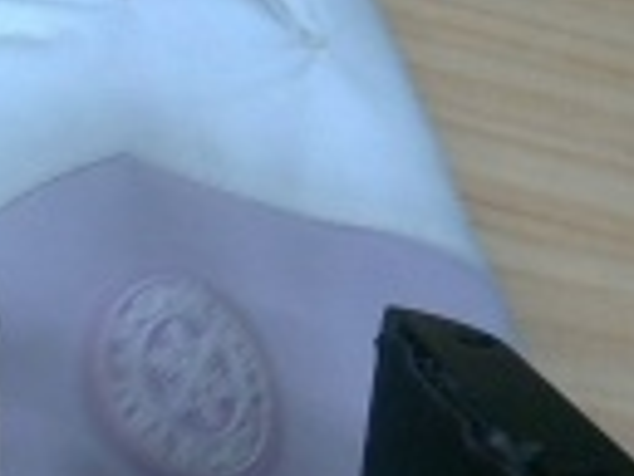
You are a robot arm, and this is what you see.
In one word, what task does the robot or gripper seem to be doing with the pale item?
Grasping
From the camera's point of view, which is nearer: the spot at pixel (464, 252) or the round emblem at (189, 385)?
the round emblem at (189, 385)
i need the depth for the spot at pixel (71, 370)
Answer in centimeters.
approx. 12.2 cm
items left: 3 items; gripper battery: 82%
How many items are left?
There are 3 items left.
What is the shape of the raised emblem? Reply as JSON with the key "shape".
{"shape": "oval"}
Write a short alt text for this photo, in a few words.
Pale two-tone item on a wooden surface
